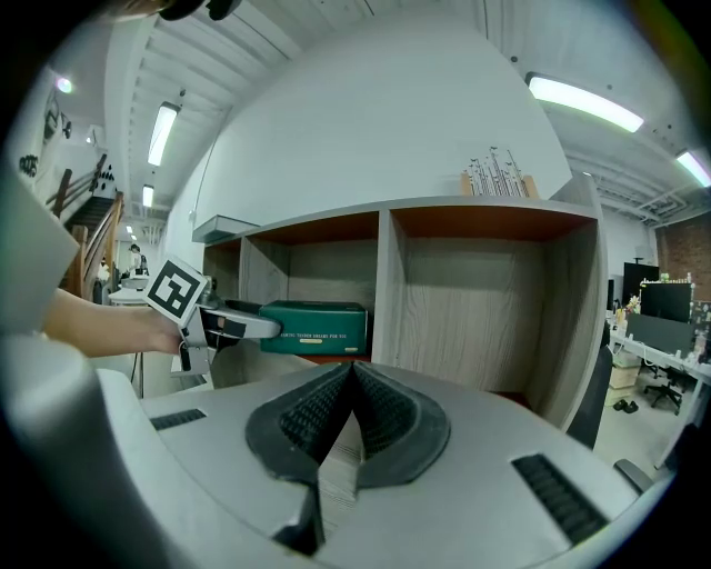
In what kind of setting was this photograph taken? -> It was taken indoors in an office-like workspace with desks, monitors and ceiling lights.
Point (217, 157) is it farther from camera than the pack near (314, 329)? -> Yes.
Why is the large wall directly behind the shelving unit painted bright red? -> The wall behind the shelving unit is white, not bright red.
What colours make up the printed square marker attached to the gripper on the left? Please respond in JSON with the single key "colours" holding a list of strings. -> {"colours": ["black", "white"]}
